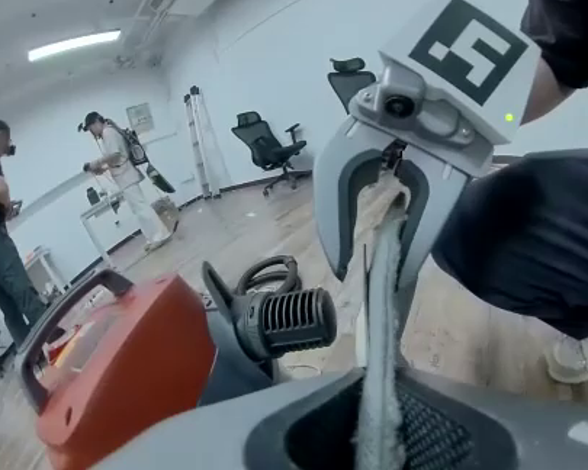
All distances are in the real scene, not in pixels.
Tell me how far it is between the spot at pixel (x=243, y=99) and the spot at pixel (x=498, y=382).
4.01 m
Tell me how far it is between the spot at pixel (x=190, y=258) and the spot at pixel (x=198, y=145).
3.11 m
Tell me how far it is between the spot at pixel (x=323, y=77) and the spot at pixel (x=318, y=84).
0.10 m
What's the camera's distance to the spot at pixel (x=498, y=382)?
0.26 m
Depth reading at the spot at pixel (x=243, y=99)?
3.25 m
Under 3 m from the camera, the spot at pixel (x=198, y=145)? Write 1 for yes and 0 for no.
0
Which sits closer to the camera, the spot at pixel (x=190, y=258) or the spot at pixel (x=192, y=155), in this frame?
the spot at pixel (x=190, y=258)
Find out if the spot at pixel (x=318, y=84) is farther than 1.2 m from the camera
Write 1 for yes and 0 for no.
1
